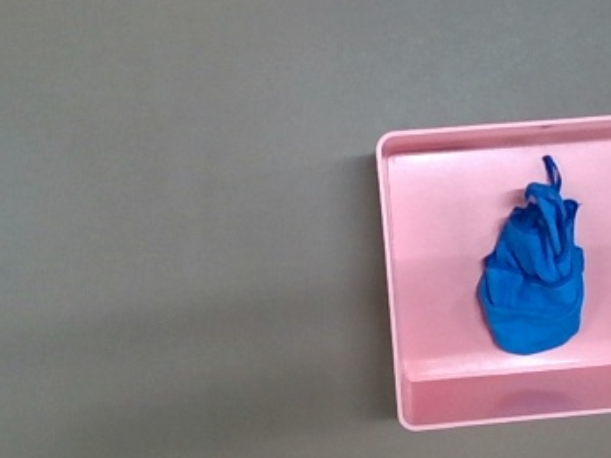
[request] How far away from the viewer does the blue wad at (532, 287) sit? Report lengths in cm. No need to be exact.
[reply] 61 cm
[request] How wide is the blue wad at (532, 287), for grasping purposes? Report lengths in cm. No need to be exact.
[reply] 8 cm
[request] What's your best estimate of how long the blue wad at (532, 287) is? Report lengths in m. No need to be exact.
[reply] 0.15 m
